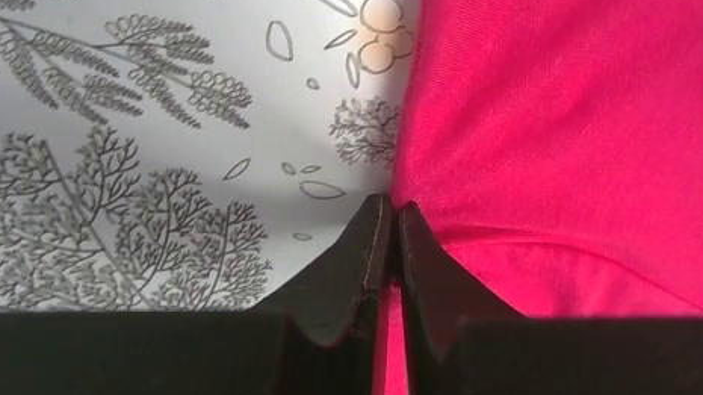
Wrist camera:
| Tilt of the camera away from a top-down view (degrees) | 35 degrees |
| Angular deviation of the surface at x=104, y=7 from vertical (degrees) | 90 degrees |
